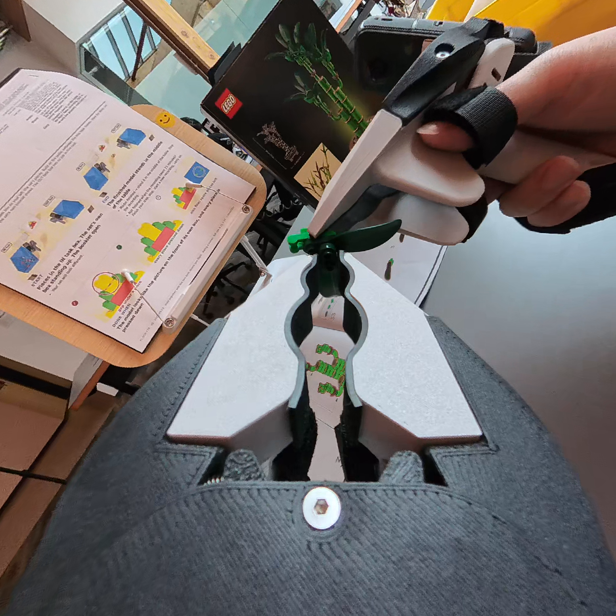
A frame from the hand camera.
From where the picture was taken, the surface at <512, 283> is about two hundred forty-eight millimetres away.
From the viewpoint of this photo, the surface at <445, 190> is one hundred thirty-two millimetres away.
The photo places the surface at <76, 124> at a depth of four hundred forty-three millimetres.
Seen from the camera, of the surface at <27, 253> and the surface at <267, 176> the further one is the surface at <267, 176>.
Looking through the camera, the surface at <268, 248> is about two thousand eight hundred fifty-six millimetres away.
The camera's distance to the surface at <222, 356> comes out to eighty-six millimetres.
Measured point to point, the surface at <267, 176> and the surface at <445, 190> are one thousand eight hundred ninety-nine millimetres apart.
